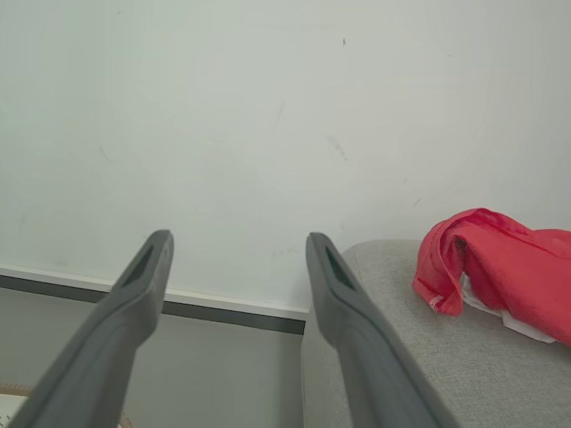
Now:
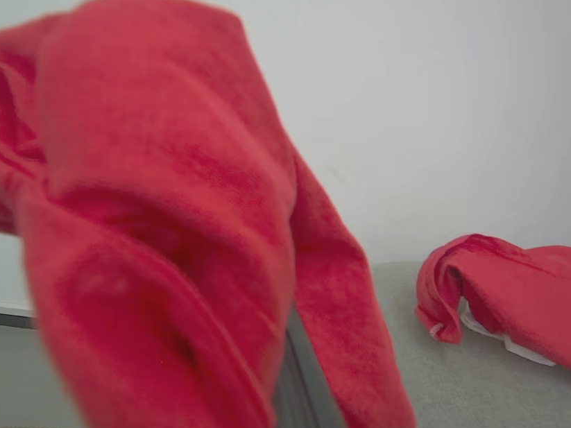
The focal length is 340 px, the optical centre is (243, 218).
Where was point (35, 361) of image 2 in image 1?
[12, 321]
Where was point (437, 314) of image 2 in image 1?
[437, 286]
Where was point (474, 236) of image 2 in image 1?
[480, 210]
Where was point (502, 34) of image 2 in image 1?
[520, 14]
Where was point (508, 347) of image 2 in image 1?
[507, 323]
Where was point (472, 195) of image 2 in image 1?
[472, 179]
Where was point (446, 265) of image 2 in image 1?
[452, 235]
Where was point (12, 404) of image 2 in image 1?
out of view
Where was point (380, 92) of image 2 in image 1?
[391, 64]
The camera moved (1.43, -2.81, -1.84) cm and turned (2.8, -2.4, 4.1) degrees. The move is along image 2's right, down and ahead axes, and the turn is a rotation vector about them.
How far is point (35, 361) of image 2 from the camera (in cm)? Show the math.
Same point in image 1: (12, 321)
Lens distortion: small
With the camera's turn undone = (12, 321) rotated by (-2.8, 2.4, -4.1) degrees = (37, 352)
Parallax in y = 352 - 361 = -9 px, too small to triangulate
Estimated depth ≈ 75.9 cm
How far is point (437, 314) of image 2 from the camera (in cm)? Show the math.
Same point in image 1: (437, 286)
Lens distortion: small
With the camera's turn undone = (437, 286) rotated by (-2.8, 2.4, -4.1) degrees = (464, 290)
Parallax in x = 464 - 437 = 27 px
Pixels from centre = 464 - 243 = 221 px
Depth = (focal length × move right - pixels from centre × move ahead) / parallax = (340 × 1.43 - 221 × (-1.84)) / 27 = (486.2 - (-406.64)) / 27 = 892.84 / 27 = 33.1 cm
